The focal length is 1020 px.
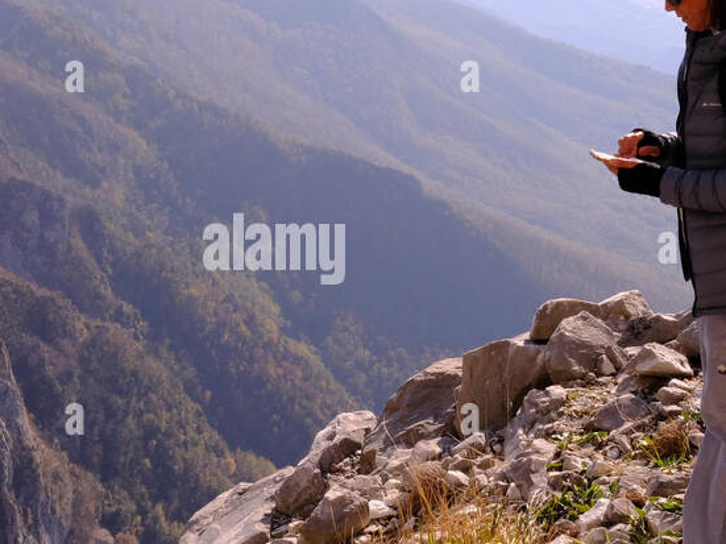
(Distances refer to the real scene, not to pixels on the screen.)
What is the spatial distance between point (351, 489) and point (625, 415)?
2327 mm

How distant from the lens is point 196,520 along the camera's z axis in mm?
13140

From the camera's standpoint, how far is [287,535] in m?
8.41

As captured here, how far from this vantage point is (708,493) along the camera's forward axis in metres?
5.04

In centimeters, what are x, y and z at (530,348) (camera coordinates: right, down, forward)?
(154, 72, 962)

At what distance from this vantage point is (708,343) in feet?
16.0

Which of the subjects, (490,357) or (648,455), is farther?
(490,357)

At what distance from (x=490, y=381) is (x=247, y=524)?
270 cm

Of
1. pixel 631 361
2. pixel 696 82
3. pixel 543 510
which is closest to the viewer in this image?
pixel 696 82

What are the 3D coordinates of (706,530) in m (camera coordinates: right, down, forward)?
(1.65, 1.25, 5.04)

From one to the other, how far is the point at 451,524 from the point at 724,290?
183 centimetres

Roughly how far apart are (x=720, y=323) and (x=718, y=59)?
117cm

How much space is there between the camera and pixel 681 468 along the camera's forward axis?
6788 millimetres

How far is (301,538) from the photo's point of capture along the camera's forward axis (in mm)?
7754

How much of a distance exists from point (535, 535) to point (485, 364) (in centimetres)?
399

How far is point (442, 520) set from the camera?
5577 millimetres

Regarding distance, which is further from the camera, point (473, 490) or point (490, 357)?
point (490, 357)

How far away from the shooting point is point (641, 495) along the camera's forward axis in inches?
259

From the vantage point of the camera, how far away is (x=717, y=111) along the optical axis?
462cm

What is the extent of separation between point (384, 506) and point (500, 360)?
110 inches

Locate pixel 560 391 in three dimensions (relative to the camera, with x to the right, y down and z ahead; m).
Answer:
(1.68, 1.04, 8.88)

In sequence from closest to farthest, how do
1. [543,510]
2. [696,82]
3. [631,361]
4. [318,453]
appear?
[696,82], [543,510], [631,361], [318,453]

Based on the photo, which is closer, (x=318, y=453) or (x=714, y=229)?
(x=714, y=229)
